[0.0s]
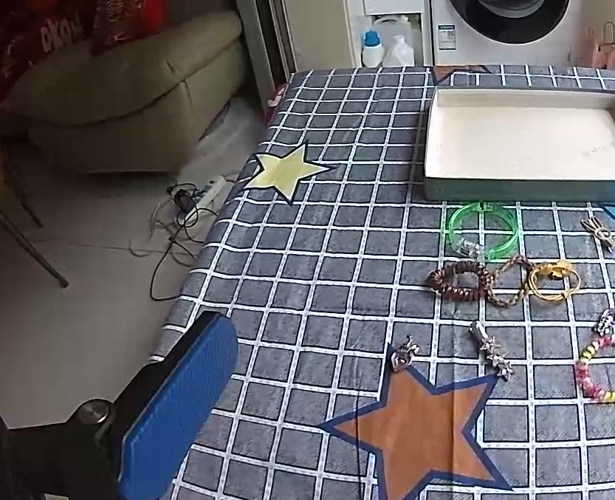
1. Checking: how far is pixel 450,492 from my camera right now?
It's 12.3in away.
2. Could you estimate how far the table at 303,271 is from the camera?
About 19.6in.
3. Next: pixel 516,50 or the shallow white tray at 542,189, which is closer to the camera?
The shallow white tray at 542,189 is closer to the camera.
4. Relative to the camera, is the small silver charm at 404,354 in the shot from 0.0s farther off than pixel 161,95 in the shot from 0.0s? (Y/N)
N
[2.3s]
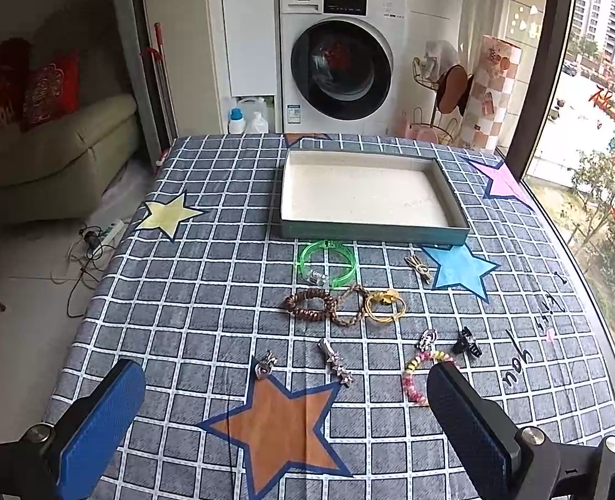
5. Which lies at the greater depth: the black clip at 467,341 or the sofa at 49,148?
The sofa is farther.
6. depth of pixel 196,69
It's about 46.5in away.
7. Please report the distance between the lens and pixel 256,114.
61.9in or so.
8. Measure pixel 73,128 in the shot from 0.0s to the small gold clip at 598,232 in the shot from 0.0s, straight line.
approx 63.2in
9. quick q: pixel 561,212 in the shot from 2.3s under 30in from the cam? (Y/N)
N
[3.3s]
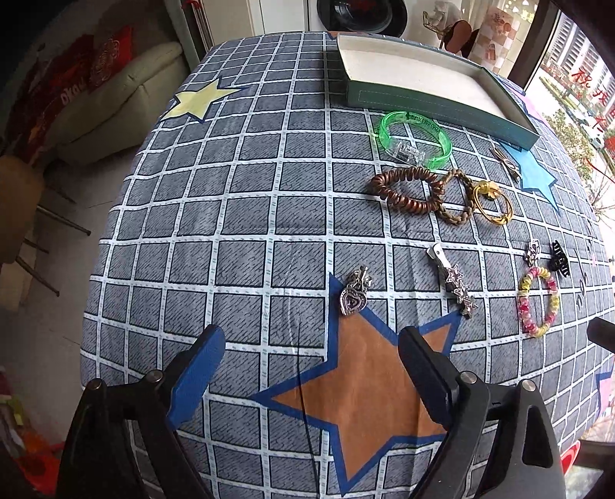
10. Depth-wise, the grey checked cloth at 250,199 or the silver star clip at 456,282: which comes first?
The silver star clip, I think.
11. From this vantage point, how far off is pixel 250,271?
I'd estimate 6.5in.
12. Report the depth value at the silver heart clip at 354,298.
The silver heart clip at 354,298 sits about 6.0in away.
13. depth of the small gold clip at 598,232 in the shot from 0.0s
16.7in.
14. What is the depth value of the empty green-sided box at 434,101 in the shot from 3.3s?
Around 7.5in.
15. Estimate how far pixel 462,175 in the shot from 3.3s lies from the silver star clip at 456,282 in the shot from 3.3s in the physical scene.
Roughly 4.3in in a straight line.
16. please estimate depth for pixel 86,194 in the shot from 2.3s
Roughly 44.4in.
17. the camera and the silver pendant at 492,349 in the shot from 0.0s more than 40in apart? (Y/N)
N
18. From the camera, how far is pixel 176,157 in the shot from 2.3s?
26.2in, roughly.
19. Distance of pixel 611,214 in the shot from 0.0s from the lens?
I'd estimate 17.1in.
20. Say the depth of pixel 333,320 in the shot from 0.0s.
Approximately 17.6in.
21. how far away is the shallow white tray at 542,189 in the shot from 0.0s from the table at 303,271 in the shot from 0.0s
I'd say 11.2in.
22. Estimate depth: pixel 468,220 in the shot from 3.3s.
About 6.8in.
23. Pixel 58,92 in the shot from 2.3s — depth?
46.7in from the camera.
